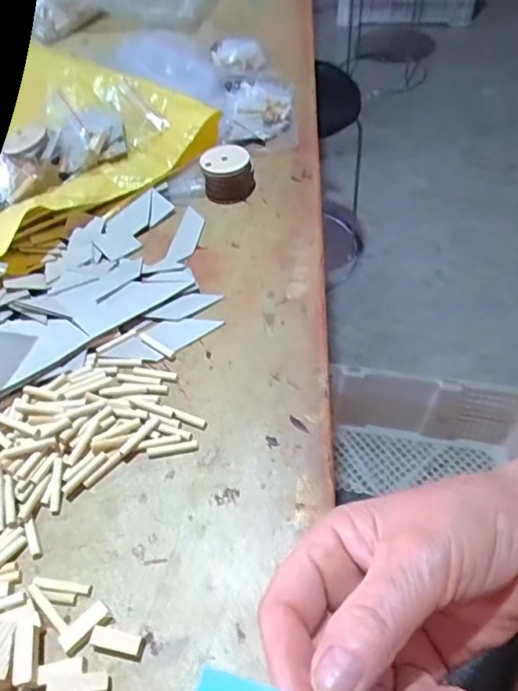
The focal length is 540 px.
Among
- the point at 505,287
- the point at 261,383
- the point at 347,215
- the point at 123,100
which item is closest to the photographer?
the point at 261,383

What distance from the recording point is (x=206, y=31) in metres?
0.700

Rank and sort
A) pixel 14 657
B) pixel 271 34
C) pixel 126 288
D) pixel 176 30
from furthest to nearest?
1. pixel 176 30
2. pixel 271 34
3. pixel 126 288
4. pixel 14 657

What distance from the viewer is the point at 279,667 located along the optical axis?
0.586ft

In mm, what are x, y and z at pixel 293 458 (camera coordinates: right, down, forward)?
(20, 66, 315)

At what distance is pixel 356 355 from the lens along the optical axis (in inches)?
51.35

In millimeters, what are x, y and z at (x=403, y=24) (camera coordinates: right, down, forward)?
(584, -1293, 2173)

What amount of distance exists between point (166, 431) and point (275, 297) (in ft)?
0.429

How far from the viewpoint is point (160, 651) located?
258 millimetres

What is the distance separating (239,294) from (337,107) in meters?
1.002

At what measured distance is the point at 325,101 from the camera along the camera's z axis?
1.251m

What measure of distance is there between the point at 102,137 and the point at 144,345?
0.230 m

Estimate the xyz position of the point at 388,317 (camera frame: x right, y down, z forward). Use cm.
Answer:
(33.2, -7.2, 138.5)

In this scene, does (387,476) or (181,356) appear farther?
(387,476)

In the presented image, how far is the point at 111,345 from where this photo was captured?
0.374m

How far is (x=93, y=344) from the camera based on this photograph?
37.4cm

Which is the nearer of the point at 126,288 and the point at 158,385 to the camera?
the point at 158,385

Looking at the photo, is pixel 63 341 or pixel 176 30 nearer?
pixel 63 341

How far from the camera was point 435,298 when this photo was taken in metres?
1.412

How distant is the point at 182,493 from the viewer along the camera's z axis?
1.007 feet

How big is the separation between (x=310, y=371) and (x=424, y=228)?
4.333 feet

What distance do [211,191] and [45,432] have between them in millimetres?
260

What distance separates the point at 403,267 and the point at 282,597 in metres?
1.374
